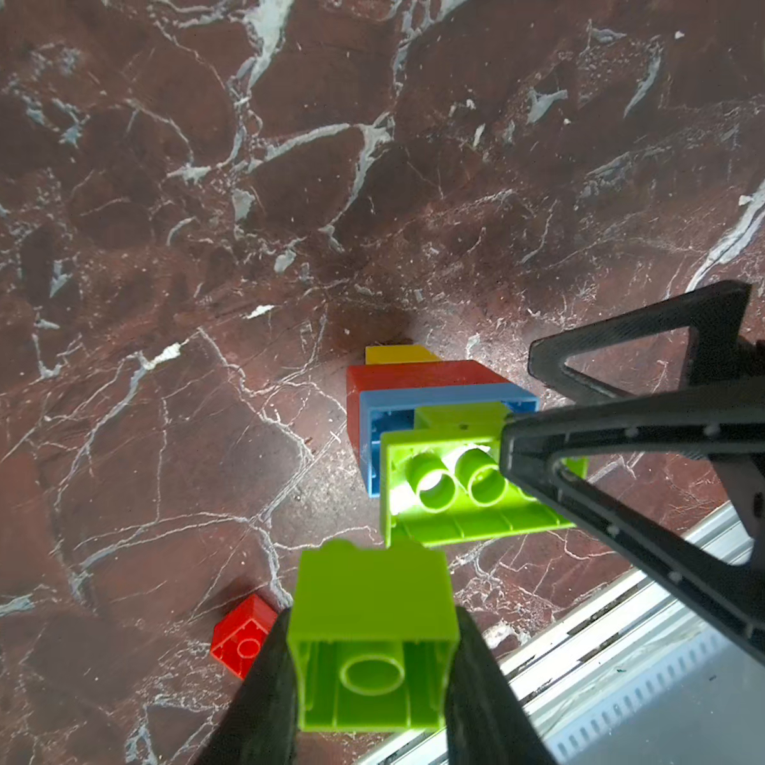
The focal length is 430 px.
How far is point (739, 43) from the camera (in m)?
0.24
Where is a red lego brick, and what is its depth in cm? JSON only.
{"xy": [240, 635], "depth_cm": 25.2}
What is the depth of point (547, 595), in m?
0.32
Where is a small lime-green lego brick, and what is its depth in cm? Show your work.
Position in the image: (371, 623)
Endpoints: (287, 635), (458, 635)
Apparent span = 458 - 287 = 171 px
Actual span ~ 3.2 cm
Depth = focal length * actual span / apparent span = 430 * 3.2 / 171 = 8.0 cm
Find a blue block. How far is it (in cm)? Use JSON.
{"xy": [388, 407], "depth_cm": 14.8}
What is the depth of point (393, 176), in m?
0.22
